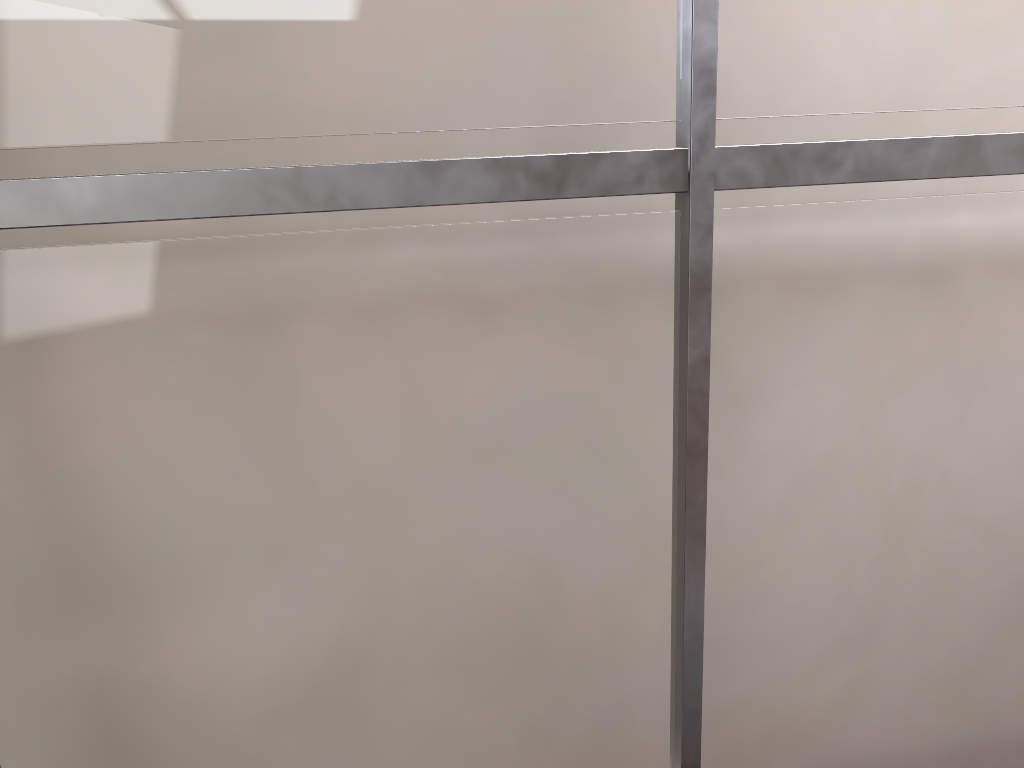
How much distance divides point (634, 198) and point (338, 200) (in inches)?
17.37

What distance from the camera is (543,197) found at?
0.80 meters

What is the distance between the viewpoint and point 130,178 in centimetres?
74.4

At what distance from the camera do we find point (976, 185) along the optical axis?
107.9 centimetres

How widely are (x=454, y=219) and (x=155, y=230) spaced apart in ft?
1.30

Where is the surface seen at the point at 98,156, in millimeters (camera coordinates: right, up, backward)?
(-531, 292, -912)

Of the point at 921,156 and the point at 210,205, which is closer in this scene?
the point at 210,205

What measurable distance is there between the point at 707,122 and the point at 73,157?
789mm

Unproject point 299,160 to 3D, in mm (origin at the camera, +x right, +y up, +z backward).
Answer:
(-283, 297, -945)

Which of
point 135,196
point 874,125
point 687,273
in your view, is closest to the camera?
point 135,196

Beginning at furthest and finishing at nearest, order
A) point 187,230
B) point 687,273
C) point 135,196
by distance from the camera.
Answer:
point 187,230 → point 687,273 → point 135,196

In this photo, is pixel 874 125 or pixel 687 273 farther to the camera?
pixel 874 125

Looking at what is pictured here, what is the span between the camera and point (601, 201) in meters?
1.01

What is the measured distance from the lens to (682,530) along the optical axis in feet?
3.08

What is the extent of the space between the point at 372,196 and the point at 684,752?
2.869 ft

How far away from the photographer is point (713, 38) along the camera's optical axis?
2.552 ft

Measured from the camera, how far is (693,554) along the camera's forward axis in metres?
0.94

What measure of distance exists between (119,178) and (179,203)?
0.204 feet

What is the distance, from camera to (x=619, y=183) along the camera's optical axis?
0.81 meters

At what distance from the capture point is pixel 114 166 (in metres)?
0.92

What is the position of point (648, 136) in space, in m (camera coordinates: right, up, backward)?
(0.192, 0.347, -0.996)

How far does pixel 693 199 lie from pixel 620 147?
21.9 cm

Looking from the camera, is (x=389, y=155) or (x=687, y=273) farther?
(x=389, y=155)
